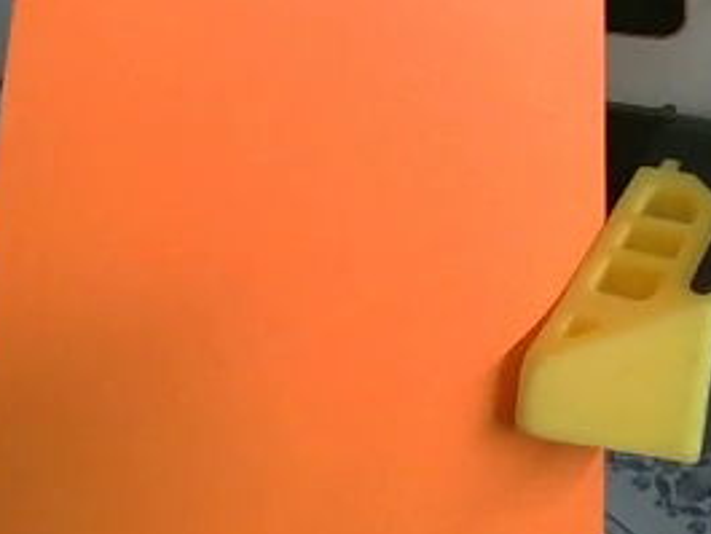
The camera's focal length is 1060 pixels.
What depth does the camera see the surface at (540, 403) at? 17.7 cm
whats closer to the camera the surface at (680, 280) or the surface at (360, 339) The surface at (360, 339)
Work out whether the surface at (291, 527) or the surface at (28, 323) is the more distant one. The surface at (291, 527)
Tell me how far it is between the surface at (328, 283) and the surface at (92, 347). 3.6 cm
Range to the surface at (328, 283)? 15.1 cm
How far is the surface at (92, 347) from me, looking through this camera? 13.1 cm
